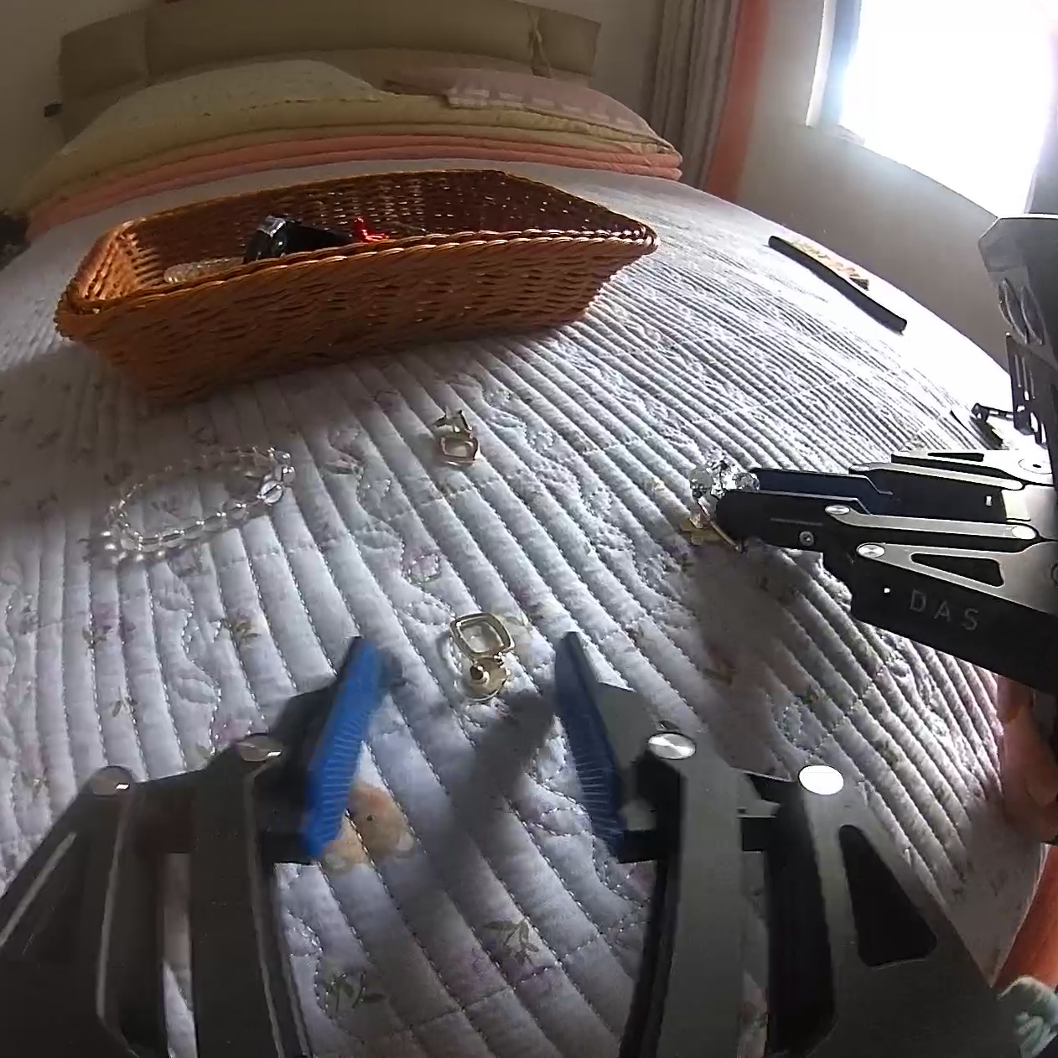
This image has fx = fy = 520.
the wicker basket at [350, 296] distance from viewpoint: 181 millimeters
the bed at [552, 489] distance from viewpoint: 172 millimeters
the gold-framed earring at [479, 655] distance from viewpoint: 128 millimeters
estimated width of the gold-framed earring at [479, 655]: 14 millimeters
